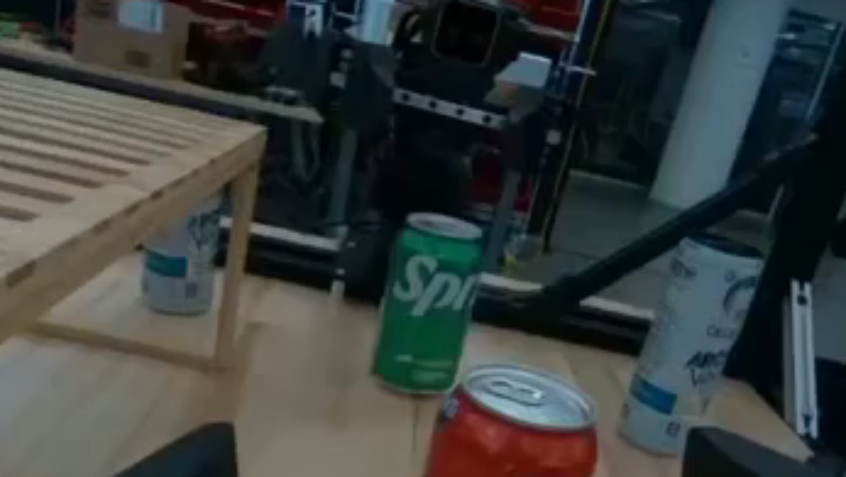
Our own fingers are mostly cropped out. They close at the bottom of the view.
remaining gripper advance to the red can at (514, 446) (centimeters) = 16.0
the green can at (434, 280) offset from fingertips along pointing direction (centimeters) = 42.8
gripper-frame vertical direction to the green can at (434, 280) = down
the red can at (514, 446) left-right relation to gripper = right
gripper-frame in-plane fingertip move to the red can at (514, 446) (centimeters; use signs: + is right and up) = [2.8, -8.1]
